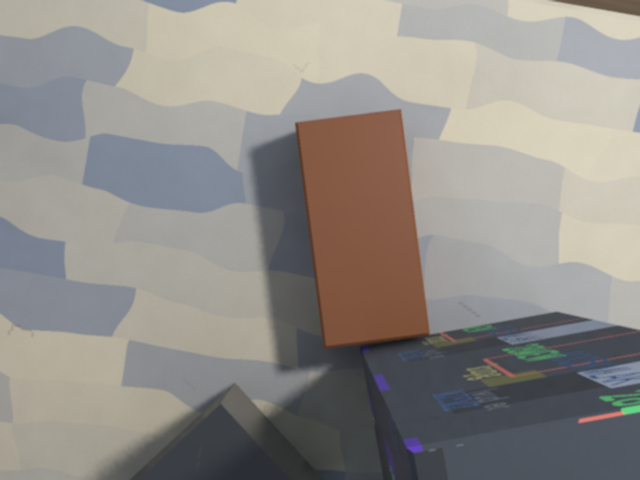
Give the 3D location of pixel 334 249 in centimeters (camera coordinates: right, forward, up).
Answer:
(0.4, 36.2, -0.3)

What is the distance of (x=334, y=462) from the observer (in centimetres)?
38.6

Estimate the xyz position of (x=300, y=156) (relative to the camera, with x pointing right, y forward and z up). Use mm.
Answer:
(-6, 363, 24)

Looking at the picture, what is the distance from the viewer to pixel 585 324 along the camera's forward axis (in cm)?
32.5

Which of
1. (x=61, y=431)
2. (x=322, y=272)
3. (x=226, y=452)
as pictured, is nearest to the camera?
(x=226, y=452)

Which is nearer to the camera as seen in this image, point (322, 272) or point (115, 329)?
point (322, 272)

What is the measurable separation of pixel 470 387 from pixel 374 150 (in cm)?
13.7

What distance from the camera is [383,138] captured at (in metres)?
0.363

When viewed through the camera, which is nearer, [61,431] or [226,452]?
[226,452]

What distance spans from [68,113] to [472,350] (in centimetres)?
15.4

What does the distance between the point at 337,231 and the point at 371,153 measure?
2.5 centimetres

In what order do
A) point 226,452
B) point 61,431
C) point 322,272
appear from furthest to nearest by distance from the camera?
point 61,431 > point 322,272 > point 226,452

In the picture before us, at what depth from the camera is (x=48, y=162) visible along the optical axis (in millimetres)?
387

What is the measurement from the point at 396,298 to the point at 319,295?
0.022m

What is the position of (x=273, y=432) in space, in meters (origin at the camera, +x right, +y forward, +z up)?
(-0.014, 0.372, -0.057)

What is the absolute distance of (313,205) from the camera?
36.2cm

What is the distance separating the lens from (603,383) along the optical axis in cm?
21.0

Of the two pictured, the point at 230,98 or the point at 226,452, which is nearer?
the point at 226,452

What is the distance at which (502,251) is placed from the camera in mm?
387

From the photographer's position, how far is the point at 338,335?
1.187ft

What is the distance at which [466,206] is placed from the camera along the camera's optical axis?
387 millimetres

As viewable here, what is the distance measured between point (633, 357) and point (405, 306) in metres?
0.129

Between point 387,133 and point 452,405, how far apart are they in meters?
0.158
